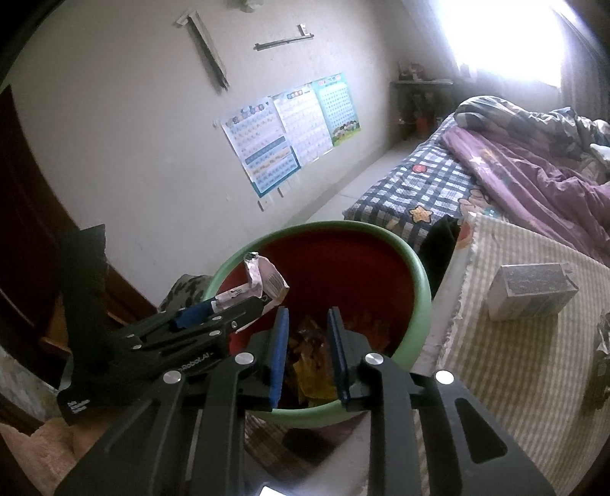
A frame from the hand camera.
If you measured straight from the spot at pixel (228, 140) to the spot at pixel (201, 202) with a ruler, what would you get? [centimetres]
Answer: roughly 38.5 centimetres
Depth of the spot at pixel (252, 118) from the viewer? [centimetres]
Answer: roughly 118.3 centimetres
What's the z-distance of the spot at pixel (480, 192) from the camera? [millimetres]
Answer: roughly 747 millimetres
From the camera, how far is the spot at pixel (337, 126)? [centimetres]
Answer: roughly 162.4 centimetres
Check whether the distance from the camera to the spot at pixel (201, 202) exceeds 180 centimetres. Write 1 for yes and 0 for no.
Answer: 0
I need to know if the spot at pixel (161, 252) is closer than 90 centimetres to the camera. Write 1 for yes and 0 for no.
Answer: 0
